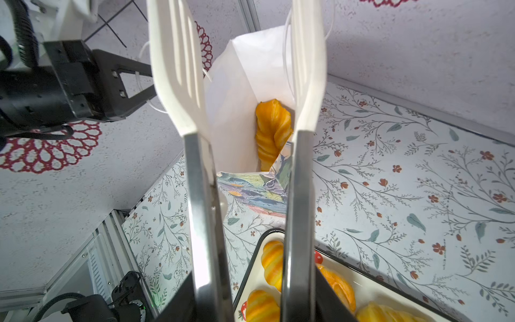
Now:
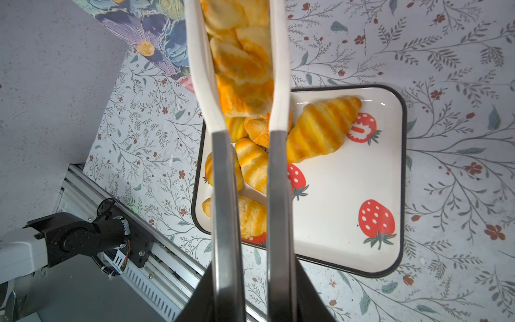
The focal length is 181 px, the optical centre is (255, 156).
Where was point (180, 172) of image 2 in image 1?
hidden
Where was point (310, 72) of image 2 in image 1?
[378, 254]
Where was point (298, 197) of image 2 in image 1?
out of view
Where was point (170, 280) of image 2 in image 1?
out of view
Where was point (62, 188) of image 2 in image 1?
[96, 230]
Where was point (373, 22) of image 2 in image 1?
[455, 237]
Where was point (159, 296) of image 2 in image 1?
out of view
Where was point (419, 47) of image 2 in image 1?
out of view
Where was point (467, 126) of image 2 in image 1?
out of view
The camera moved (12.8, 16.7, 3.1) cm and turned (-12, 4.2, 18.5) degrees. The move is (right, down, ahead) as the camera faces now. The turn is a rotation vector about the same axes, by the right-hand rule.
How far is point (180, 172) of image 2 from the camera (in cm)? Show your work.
Match in image 1: hidden, so can't triangulate
Depth by eye ~ 40.9 cm
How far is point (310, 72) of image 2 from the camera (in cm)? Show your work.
Match in image 1: (378, 254)
Lens distortion: small, but non-square pixels can throw off triangulation
Depth by eye ~ 33.5 cm
